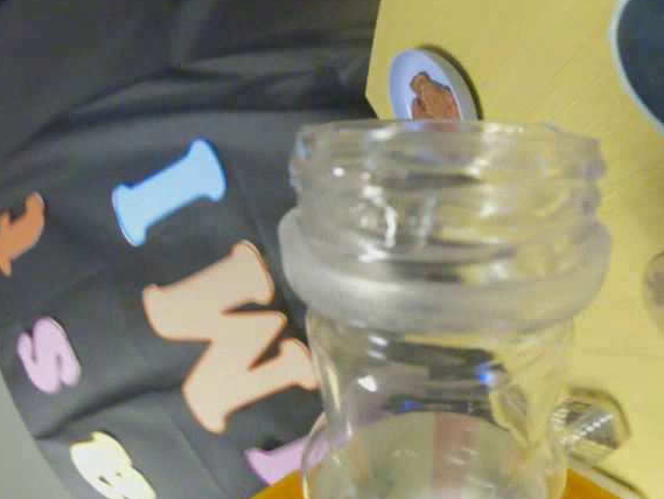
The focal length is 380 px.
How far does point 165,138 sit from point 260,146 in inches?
10.43

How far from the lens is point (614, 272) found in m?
0.31

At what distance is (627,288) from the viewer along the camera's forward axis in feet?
0.96

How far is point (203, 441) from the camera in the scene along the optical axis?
0.73 meters

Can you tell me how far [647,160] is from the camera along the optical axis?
219mm

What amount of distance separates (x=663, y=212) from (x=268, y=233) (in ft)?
2.26

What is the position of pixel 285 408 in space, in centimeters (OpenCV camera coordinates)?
(-11.2, 36.6, 72.7)

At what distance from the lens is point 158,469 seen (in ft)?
2.39

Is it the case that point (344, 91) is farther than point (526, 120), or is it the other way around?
point (344, 91)

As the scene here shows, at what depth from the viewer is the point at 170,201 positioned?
0.82m

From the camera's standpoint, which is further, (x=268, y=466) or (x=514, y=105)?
(x=268, y=466)

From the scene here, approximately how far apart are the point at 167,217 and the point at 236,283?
0.810 ft

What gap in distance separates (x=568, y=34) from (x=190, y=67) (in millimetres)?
907

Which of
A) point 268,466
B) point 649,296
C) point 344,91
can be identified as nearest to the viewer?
point 649,296

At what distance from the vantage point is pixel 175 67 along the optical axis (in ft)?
2.73

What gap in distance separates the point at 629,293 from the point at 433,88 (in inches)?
14.51

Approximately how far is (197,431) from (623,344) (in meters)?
0.83

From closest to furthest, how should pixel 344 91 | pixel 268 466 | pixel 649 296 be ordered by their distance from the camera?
pixel 649 296, pixel 268 466, pixel 344 91

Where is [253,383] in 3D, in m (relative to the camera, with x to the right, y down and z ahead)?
(-0.175, 0.306, 0.740)

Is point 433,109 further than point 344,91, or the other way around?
point 344,91

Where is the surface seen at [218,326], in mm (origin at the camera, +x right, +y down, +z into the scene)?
(-242, 172, 763)

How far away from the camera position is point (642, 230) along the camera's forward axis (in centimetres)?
25.1

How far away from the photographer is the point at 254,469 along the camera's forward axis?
0.71 meters
